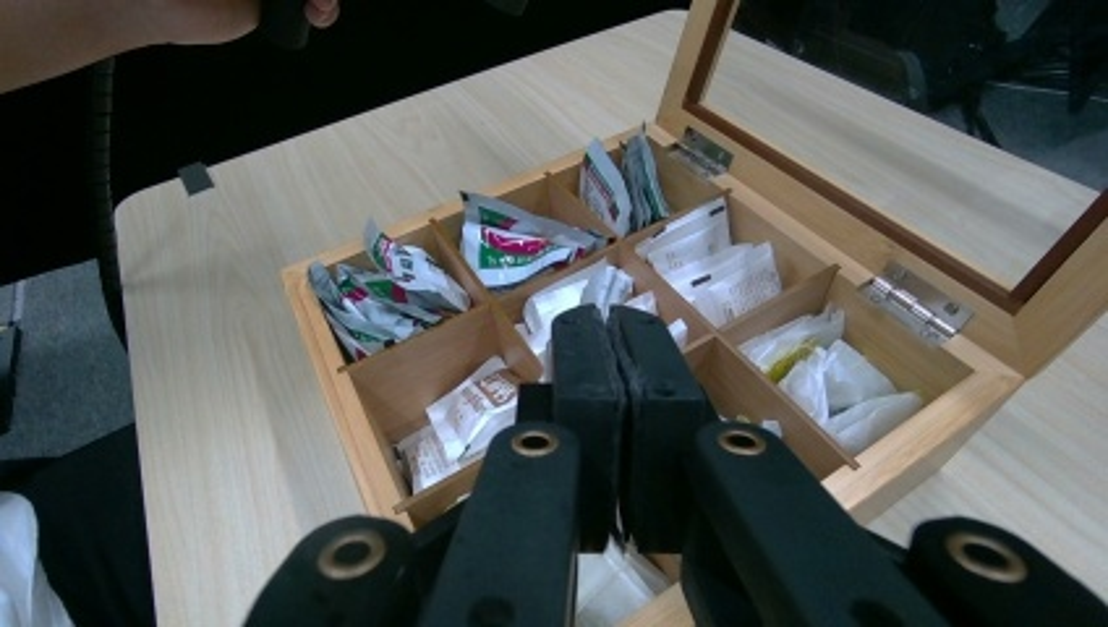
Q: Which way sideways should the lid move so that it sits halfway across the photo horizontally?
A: Left.
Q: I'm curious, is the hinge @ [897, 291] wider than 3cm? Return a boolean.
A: False
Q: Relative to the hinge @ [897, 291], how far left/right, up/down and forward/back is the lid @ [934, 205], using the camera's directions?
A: Right: 1.1cm, up: 3.6cm and back: 0.7cm.
